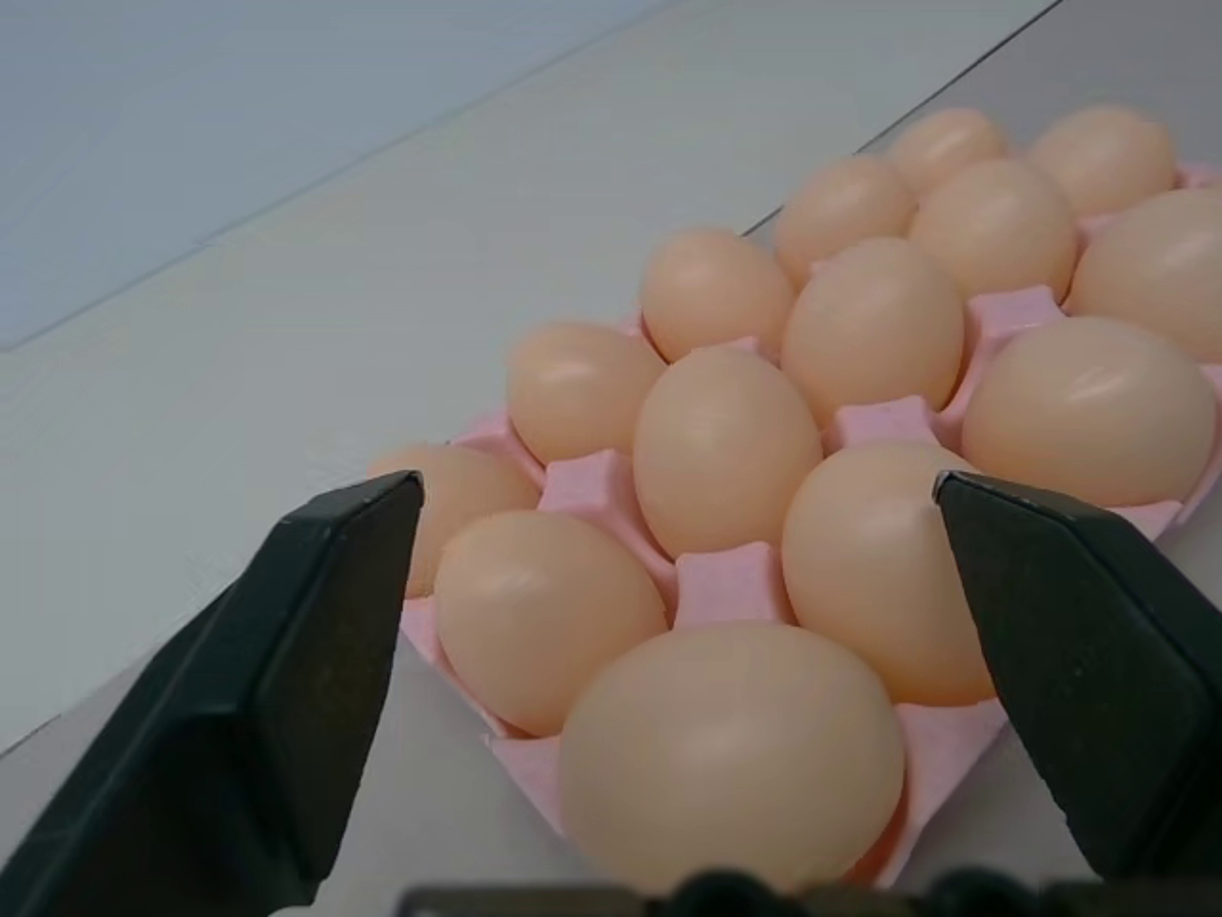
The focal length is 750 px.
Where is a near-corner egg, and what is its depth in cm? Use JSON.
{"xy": [732, 753], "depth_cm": 9.2}
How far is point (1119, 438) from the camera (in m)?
0.12
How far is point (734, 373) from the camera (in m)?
0.15
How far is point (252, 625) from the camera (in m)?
0.06
